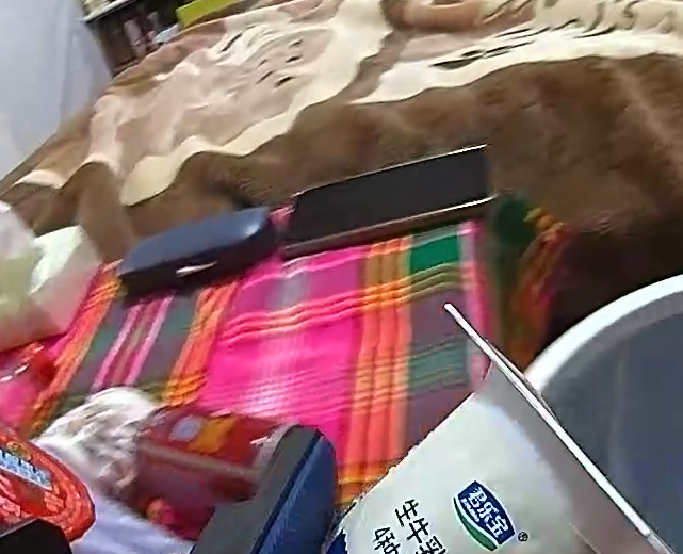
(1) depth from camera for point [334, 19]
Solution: 1.29 m
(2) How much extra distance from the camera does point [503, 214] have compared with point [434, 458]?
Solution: 0.37 m
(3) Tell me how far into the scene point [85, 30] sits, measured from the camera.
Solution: 2.41 m
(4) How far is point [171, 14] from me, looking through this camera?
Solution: 2.55 m
